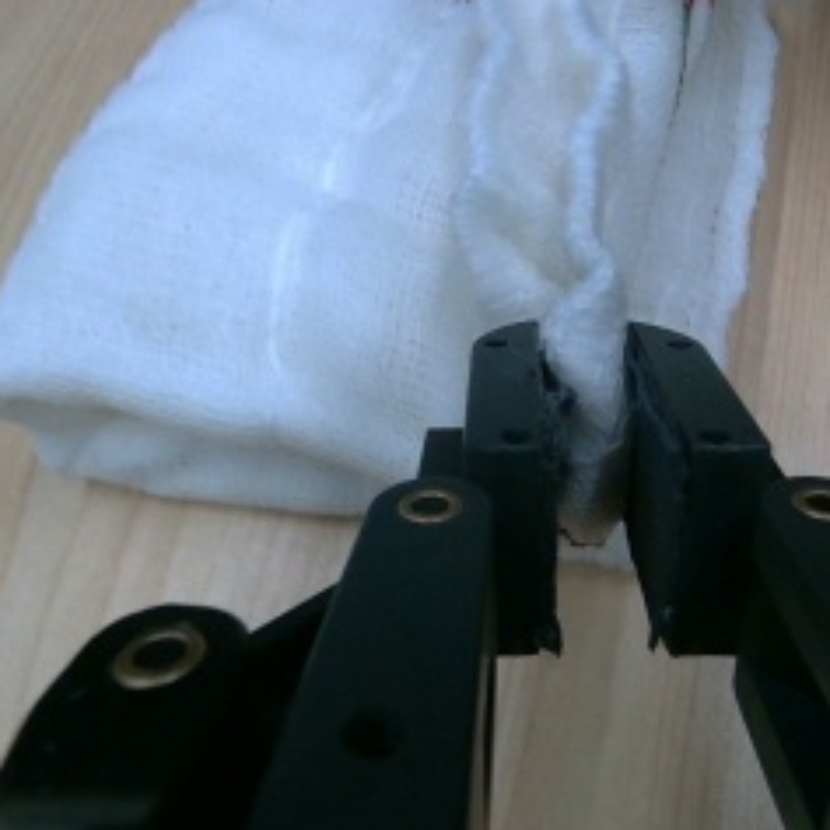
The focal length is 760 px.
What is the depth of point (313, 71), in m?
0.132
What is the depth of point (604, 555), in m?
0.131
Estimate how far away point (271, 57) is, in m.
0.134
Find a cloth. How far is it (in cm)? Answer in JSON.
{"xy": [383, 173], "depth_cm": 11.6}
